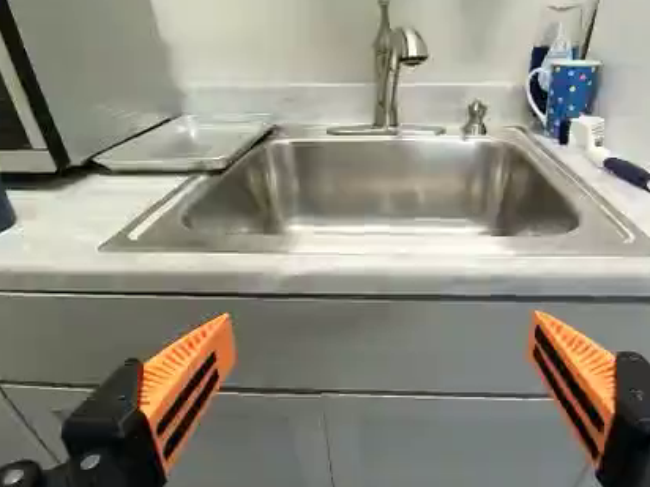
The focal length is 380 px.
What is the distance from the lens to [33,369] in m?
0.536

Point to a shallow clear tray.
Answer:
(188,142)

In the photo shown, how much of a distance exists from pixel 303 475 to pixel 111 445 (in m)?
0.578

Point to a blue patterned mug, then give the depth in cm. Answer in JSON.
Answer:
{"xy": [571, 92], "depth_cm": 65.5}

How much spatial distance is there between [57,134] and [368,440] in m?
0.641

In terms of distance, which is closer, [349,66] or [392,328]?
[392,328]

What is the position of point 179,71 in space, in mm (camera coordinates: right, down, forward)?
(-339, -407, 943)

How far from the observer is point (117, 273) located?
44.2 centimetres

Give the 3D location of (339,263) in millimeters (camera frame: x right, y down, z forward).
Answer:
(17, 22, 404)

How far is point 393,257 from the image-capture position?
0.401m

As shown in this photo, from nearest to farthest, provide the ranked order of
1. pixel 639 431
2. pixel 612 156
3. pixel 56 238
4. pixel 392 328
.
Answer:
pixel 639 431
pixel 392 328
pixel 56 238
pixel 612 156

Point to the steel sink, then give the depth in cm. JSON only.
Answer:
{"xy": [388, 188], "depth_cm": 82.4}

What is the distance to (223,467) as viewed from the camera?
1.997 feet

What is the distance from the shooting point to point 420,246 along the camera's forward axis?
415 mm

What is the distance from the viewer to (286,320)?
43.9 centimetres

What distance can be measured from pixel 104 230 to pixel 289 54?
0.589 metres

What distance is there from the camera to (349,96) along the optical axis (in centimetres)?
87.9

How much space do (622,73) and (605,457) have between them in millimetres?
746

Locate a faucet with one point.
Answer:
(390,65)

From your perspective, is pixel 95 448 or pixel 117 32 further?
pixel 117 32

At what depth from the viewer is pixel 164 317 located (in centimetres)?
45.6

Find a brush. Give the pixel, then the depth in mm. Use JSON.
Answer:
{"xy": [635, 174], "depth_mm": 497}
